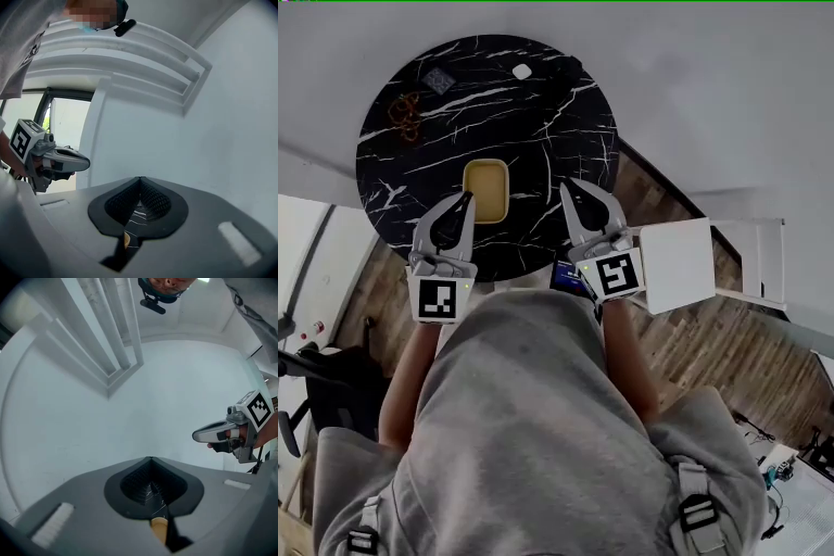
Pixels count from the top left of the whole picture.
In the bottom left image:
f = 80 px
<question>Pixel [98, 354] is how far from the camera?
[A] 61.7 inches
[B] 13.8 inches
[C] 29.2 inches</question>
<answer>[C]</answer>
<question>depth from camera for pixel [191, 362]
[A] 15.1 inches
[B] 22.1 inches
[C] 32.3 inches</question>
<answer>[C]</answer>
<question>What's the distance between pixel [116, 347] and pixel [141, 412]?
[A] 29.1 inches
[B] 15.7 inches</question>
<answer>[A]</answer>
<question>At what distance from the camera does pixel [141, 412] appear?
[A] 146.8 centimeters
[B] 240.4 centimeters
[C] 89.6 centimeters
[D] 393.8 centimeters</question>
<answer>[C]</answer>
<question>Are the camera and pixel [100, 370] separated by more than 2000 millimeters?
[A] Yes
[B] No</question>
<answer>[B]</answer>
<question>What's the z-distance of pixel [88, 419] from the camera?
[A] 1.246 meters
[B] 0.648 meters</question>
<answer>[B]</answer>
